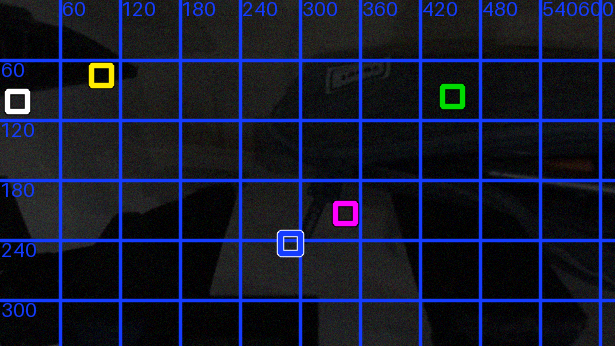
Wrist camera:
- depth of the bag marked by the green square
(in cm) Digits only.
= 16.1
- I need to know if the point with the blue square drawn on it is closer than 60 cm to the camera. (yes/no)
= Yes.
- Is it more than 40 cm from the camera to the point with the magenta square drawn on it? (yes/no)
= No.
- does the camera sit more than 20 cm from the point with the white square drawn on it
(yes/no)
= Yes.
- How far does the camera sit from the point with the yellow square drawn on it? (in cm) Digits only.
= 17.9
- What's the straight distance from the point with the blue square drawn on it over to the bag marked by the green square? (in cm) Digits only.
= 19.5
